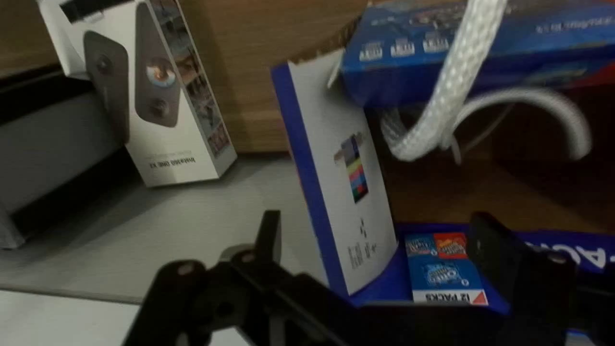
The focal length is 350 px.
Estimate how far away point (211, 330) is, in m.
0.113
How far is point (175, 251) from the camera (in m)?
0.341
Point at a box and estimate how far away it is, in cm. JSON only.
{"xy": [122, 40], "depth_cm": 36.5}
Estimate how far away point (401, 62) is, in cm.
14.9
